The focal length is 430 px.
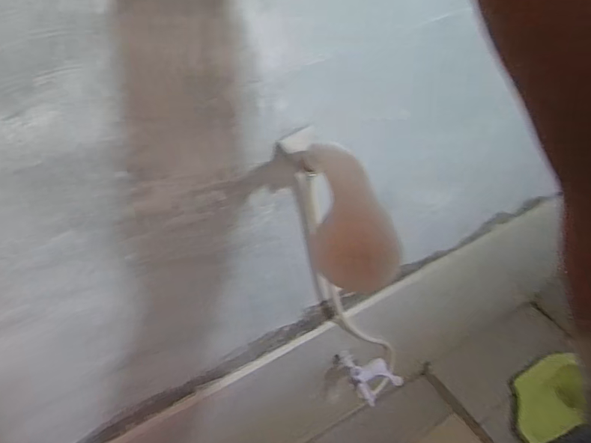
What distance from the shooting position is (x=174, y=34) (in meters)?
0.34

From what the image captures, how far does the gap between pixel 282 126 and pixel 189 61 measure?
0.13 m

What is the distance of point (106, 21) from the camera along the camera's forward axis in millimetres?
304

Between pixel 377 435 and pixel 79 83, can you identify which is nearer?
pixel 79 83

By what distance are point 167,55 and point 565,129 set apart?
0.951 ft

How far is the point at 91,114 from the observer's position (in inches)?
13.70

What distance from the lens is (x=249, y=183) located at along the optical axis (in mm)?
504

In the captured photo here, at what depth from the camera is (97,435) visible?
2.641 ft

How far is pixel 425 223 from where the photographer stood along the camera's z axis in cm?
82.5

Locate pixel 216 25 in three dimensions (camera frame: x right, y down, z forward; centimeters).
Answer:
(-6.3, -15.8, 34.4)

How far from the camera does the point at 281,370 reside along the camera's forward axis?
4.524 ft

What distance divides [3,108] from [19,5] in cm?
7.8

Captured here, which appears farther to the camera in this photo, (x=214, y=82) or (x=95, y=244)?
(x=95, y=244)

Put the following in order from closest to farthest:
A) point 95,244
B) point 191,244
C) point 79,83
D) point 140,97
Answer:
point 79,83, point 140,97, point 95,244, point 191,244

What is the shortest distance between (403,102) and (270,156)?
30.3 cm

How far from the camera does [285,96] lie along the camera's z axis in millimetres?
796

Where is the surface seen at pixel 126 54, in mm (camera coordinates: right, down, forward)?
(-129, -128, 328)

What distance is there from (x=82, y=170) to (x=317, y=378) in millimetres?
1143

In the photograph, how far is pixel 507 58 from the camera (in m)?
0.18

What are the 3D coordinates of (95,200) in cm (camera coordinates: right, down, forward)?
(-19.1, -2.0, 40.9)

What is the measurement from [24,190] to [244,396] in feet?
3.90

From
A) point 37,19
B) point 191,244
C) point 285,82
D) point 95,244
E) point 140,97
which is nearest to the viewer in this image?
point 37,19
